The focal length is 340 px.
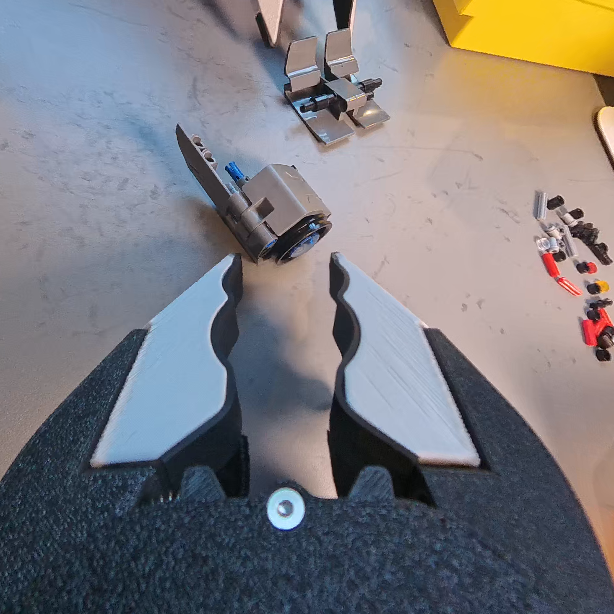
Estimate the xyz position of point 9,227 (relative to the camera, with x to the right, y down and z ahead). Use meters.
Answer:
(-0.118, -0.032, 0.126)

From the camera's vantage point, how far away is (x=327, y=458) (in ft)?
0.486

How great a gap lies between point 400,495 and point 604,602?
0.099 ft

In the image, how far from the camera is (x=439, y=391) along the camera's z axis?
0.078 metres

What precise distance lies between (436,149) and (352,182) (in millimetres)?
75

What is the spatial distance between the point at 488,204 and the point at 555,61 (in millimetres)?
190

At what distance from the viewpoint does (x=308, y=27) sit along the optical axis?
212mm

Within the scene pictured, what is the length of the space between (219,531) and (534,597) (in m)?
0.042

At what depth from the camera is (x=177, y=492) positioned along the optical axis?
68 mm

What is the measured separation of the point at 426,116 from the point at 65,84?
0.699ft

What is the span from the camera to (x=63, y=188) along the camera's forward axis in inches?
5.37

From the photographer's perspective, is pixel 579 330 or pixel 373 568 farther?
pixel 579 330

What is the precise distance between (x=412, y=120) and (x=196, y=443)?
9.32 inches

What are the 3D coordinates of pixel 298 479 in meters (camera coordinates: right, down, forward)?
(-0.004, 0.070, 0.142)

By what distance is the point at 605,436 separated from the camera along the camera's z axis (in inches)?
8.14

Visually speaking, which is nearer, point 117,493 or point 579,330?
point 117,493

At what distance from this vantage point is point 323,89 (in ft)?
0.640

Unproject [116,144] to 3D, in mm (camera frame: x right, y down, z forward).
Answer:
(-89, -76, 149)

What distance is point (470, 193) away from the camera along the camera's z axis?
223 mm

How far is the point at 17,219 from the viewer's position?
12.8 centimetres
